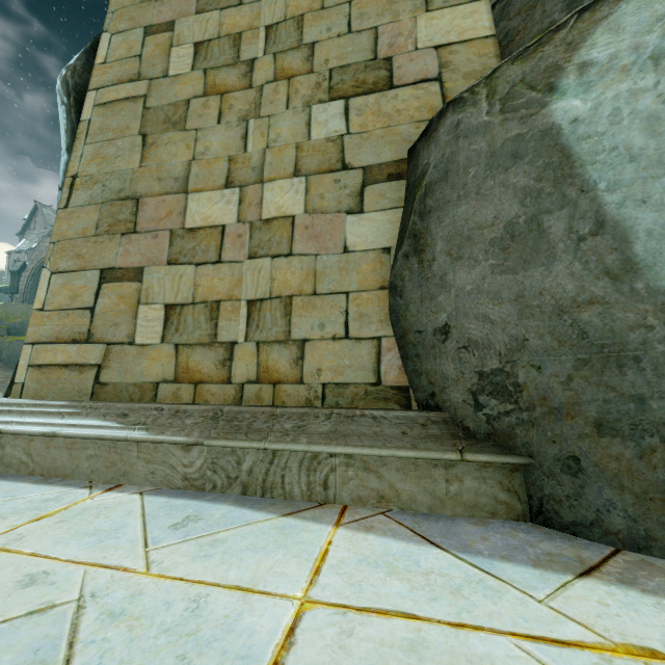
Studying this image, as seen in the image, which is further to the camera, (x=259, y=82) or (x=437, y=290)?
(x=259, y=82)

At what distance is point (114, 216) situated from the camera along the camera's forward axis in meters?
3.01

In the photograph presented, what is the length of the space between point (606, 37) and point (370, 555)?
254 cm

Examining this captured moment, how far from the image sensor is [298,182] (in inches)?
104

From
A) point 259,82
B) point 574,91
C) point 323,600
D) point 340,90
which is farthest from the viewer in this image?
point 259,82

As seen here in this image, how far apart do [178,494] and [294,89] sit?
3197 mm

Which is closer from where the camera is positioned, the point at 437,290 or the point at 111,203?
the point at 437,290

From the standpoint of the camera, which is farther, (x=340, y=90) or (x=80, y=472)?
(x=340, y=90)

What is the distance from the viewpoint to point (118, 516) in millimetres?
1729

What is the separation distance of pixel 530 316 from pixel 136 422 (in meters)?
2.57

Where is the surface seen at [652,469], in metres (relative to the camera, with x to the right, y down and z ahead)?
(1.30, 0.56, 1.35)

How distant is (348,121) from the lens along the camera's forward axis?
263cm

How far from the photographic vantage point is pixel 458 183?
6.31 feet

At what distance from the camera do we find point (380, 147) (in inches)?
99.4

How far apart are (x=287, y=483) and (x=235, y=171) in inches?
96.6

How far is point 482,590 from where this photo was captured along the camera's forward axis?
1.16m

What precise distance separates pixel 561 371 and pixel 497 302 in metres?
0.44

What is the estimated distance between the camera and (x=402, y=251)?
221 cm

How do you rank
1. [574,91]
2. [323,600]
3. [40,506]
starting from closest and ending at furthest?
[323,600], [574,91], [40,506]

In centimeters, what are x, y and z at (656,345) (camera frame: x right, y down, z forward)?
(129, 5, 133)

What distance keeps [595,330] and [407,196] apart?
1.45 meters

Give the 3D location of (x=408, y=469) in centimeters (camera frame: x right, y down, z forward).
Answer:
(41, 74, 181)

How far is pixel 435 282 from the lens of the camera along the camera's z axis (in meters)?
2.02
